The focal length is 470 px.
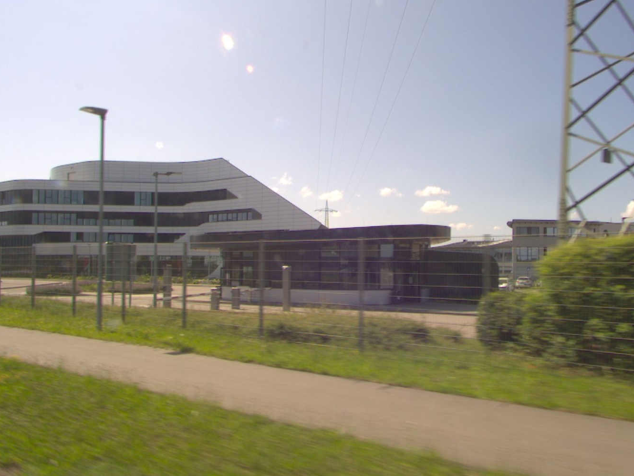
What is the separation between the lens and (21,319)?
42.3ft

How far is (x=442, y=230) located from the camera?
30.1m

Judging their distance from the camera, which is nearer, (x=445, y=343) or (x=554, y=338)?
(x=554, y=338)

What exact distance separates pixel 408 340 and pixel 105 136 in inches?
335

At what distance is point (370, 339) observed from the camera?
9.74 metres

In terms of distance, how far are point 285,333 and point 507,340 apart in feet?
15.7

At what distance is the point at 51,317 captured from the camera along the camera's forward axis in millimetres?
13408

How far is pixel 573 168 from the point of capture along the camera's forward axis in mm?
10635

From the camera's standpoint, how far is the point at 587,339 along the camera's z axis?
7.31 metres

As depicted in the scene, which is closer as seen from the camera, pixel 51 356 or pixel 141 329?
pixel 51 356

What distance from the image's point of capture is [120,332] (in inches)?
427

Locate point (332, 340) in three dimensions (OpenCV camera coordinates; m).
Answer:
(0.35, 2.08, 9.87)

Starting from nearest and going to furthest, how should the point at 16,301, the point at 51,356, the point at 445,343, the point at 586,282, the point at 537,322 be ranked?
the point at 586,282 < the point at 51,356 < the point at 537,322 < the point at 445,343 < the point at 16,301

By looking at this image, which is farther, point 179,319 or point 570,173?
point 179,319

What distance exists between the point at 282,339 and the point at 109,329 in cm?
423

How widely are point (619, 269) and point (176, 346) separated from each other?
787 cm

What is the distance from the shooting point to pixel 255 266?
34.1 ft

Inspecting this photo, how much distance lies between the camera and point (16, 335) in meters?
10.7

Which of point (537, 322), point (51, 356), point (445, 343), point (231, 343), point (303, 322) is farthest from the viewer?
point (445, 343)

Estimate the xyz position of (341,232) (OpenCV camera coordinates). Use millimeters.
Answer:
(1566, -329, 29259)

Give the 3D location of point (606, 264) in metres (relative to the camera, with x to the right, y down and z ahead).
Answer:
(4.04, 0.35, 6.26)

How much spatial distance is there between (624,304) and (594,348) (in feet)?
3.08

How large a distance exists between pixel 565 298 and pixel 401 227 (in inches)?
825
